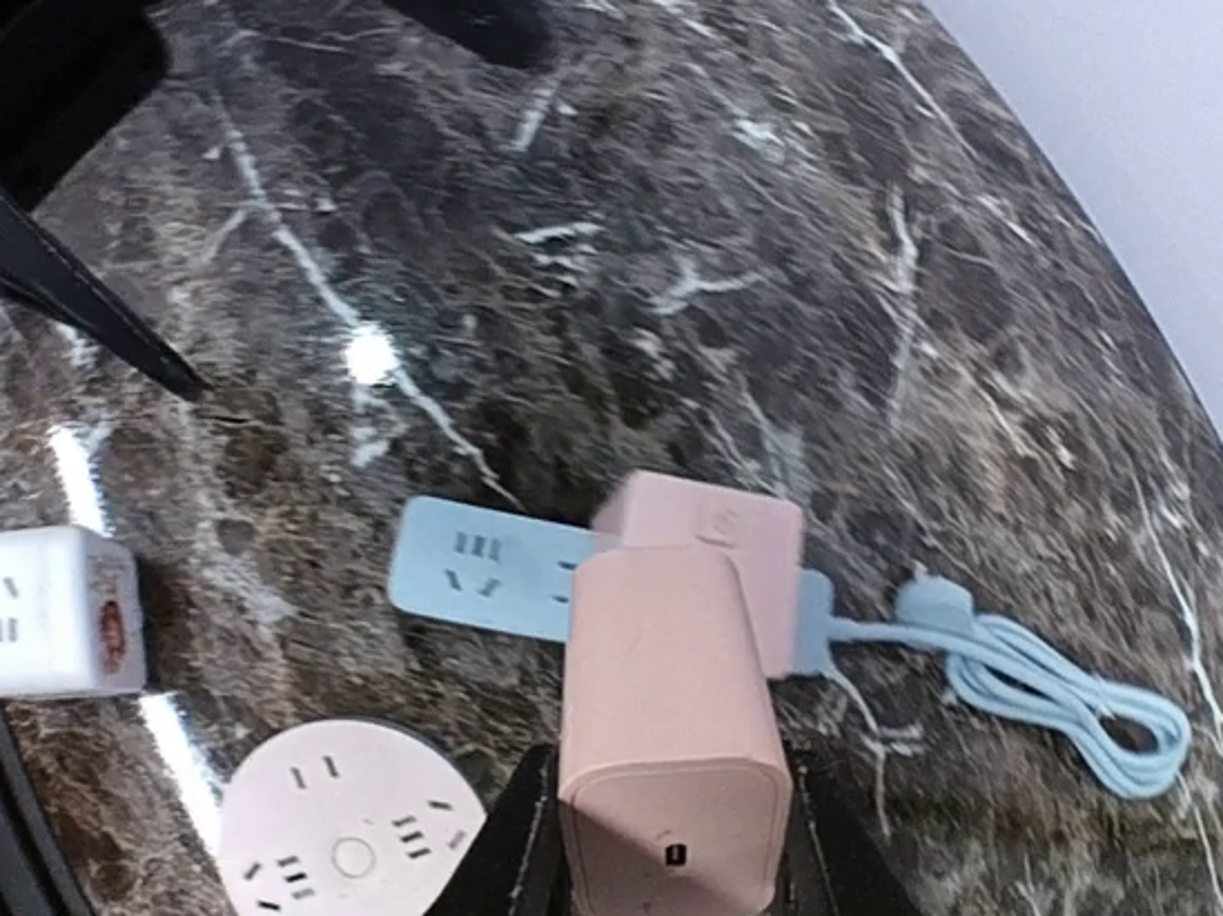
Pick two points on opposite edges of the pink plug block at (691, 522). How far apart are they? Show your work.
True size ≈ 6.6 cm
Edges: (630, 477), (796, 601)
Size in the image = sqrt((796 - 630)^2 + (601 - 477)^2) = 207 px
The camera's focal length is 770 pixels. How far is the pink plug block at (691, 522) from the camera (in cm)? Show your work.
Depth = focal length * true size / size in the image = 770 * 6.6 / 207 = 24.6 cm
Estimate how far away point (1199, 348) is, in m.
0.487
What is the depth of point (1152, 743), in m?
0.354
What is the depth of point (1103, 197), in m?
0.514
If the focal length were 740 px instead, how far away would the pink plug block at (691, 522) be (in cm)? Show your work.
Depth = focal length * true size / size in the image = 740 * 6.6 / 207 = 23.6 cm
